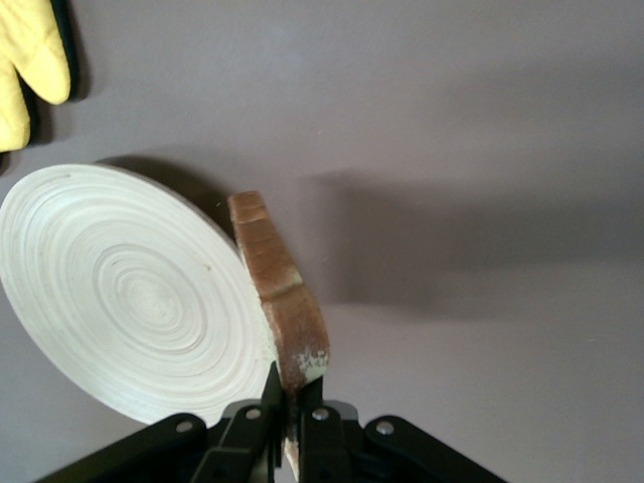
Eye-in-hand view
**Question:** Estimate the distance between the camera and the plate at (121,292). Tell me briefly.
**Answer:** Maybe 392 millimeters.

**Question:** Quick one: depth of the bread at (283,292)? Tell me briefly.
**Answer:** Maybe 137 millimeters.

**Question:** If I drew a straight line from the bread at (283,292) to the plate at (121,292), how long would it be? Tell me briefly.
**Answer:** About 320 millimeters.

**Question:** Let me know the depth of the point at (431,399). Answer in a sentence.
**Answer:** The point at (431,399) sits about 366 millimeters away.

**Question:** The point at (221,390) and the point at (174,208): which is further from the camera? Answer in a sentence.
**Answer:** My answer is the point at (221,390).

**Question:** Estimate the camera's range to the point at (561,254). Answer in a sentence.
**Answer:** That's 278 millimeters.

